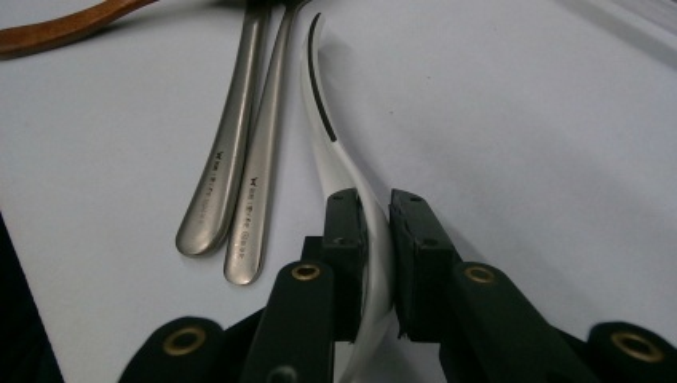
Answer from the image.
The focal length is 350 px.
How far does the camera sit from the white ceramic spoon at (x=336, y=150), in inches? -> approximately 4.4 inches
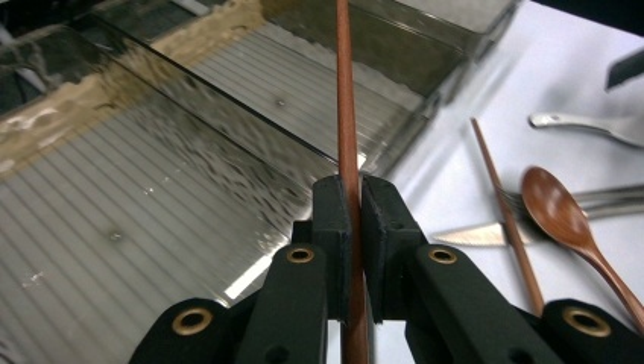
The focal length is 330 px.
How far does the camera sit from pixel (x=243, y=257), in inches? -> approximately 8.9 inches
